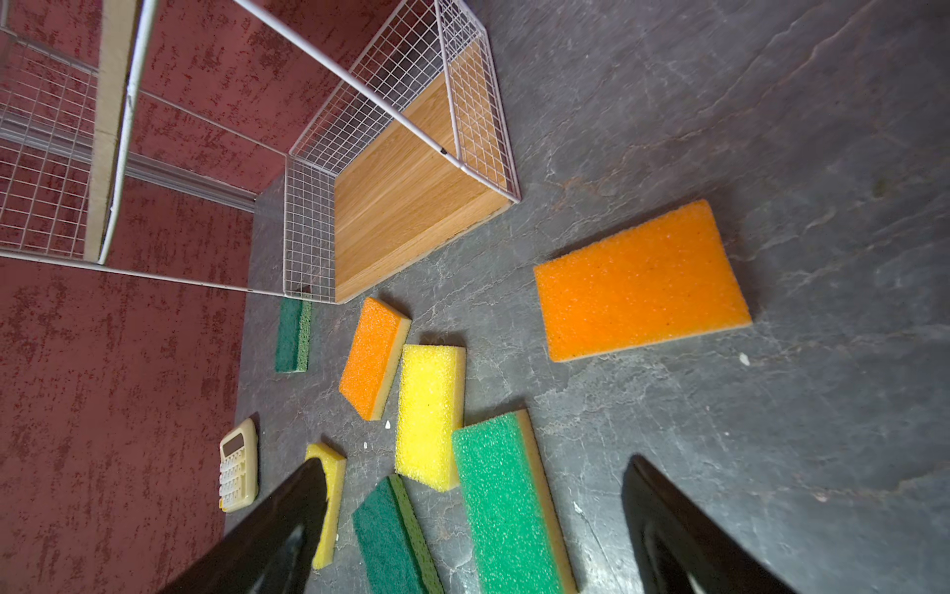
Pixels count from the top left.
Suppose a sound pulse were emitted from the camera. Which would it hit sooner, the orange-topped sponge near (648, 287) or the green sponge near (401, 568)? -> The orange-topped sponge.
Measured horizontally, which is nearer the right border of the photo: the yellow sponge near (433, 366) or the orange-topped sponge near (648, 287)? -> The orange-topped sponge.
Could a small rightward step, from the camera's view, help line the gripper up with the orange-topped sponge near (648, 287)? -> Yes.
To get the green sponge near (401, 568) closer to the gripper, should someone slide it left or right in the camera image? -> Right.
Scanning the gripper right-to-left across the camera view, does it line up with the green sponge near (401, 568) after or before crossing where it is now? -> After.
